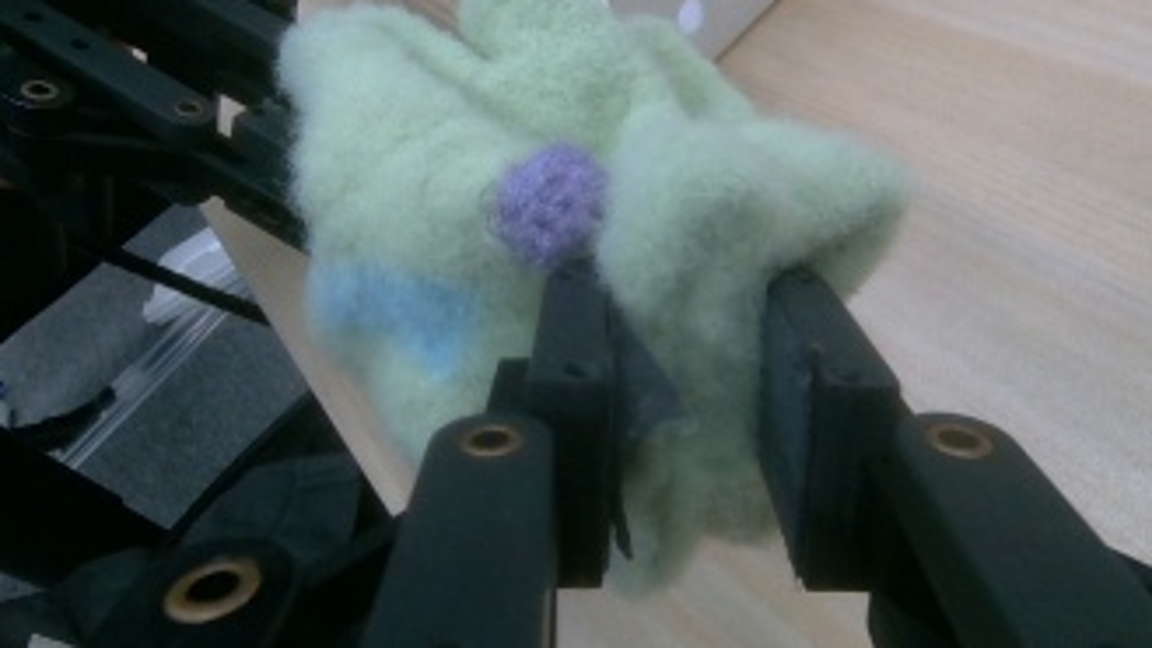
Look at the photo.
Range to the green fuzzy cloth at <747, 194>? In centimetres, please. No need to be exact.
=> approx. 9 centimetres
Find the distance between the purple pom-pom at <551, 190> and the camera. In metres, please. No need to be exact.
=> approx. 0.09 metres
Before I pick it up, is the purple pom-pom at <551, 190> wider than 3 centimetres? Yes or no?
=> no
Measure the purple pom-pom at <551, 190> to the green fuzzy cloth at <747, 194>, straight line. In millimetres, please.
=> approx. 24 millimetres
